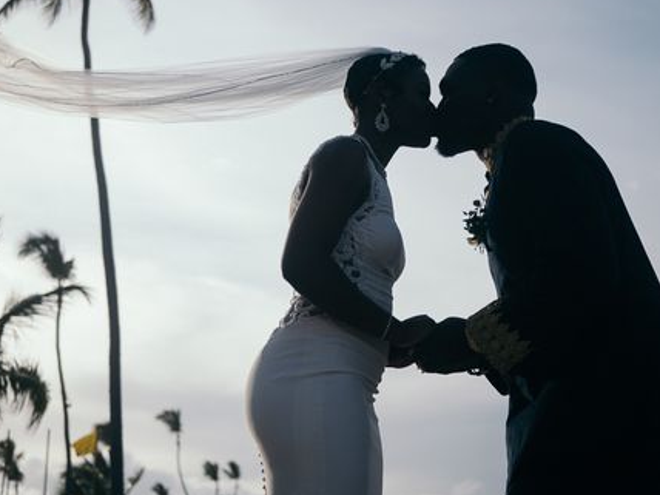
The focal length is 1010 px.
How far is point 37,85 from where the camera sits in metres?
5.52

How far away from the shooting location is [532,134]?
12.3 ft

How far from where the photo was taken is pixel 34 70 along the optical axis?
18.3 ft

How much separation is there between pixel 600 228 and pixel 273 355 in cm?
134

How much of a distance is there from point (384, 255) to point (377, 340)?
36cm

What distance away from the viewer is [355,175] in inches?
162

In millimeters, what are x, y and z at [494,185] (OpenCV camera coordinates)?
(625, -235, 3837)

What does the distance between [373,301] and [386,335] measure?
0.15 m

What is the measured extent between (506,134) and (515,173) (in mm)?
356

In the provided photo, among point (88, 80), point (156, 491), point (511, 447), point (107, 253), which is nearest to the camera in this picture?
point (511, 447)

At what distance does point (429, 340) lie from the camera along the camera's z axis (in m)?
4.00

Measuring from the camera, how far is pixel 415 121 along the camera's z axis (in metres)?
4.46

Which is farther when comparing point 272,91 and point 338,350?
point 272,91

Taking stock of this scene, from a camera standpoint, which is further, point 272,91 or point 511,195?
point 272,91

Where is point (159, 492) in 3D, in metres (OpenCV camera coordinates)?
(-13.43, 19.30, 79.98)

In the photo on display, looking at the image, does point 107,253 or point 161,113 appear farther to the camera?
point 107,253

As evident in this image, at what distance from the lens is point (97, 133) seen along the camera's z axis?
24.7 m

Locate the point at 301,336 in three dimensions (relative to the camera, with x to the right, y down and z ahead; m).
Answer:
(-0.11, 0.35, 3.94)

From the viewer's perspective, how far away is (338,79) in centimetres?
564

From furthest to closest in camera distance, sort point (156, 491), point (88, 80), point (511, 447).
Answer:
point (156, 491) > point (88, 80) > point (511, 447)

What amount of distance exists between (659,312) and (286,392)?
1382mm

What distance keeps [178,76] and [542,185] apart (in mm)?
2954

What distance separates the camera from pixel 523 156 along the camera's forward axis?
3.71 meters
